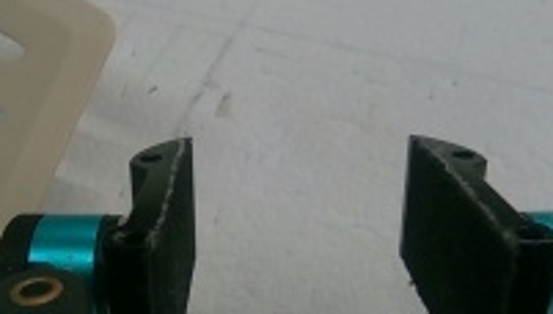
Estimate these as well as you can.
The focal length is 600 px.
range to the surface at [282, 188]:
6.7 inches
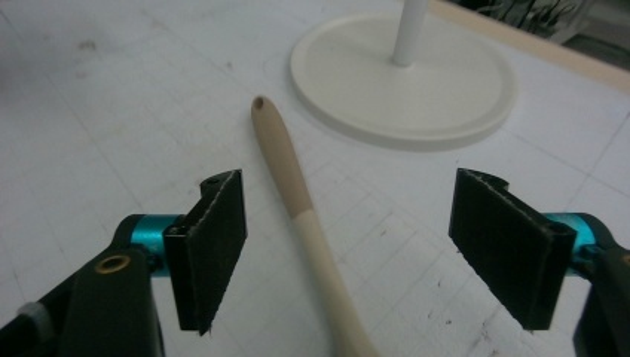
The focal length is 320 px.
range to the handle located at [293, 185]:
8.4 inches
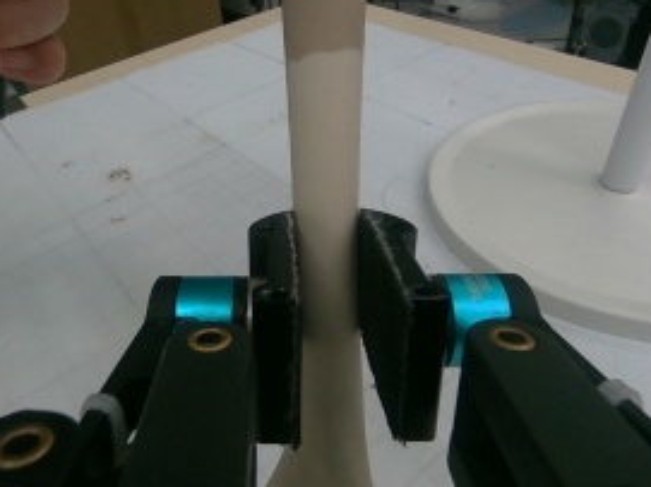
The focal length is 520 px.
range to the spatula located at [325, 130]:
3.7 inches
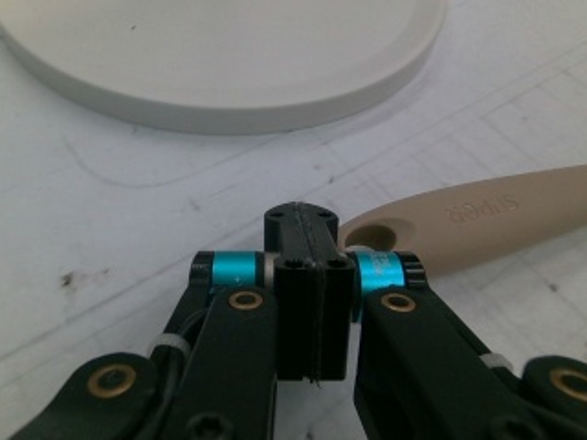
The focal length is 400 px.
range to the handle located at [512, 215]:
4.9 inches
